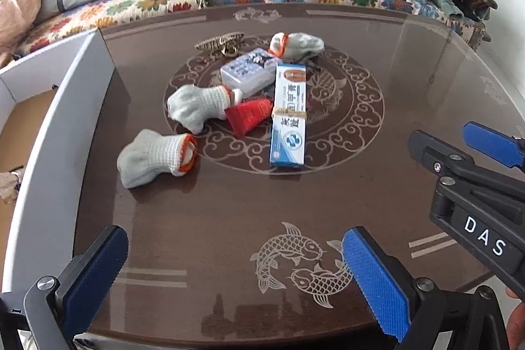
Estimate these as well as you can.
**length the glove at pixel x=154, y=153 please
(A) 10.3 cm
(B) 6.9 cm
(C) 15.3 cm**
A

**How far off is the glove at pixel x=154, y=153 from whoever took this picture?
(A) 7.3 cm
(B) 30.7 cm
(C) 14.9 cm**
B

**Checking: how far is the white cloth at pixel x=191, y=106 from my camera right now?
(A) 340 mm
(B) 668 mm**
A

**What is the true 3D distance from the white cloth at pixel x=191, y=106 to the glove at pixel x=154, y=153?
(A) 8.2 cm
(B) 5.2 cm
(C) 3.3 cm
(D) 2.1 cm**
A

